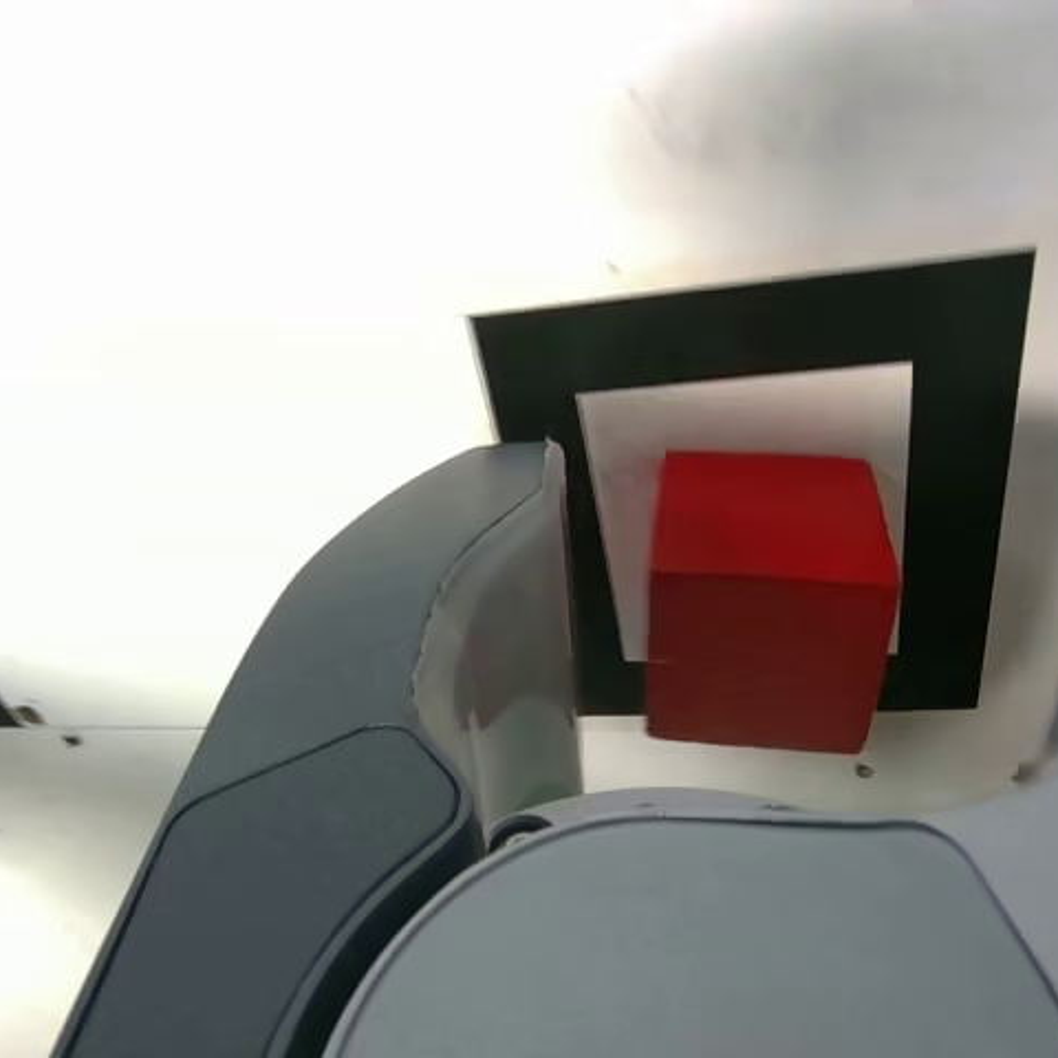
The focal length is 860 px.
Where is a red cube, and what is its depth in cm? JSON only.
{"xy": [772, 574], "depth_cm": 13.8}
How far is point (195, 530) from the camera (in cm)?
20.2
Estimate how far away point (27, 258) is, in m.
0.17
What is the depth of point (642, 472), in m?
0.17
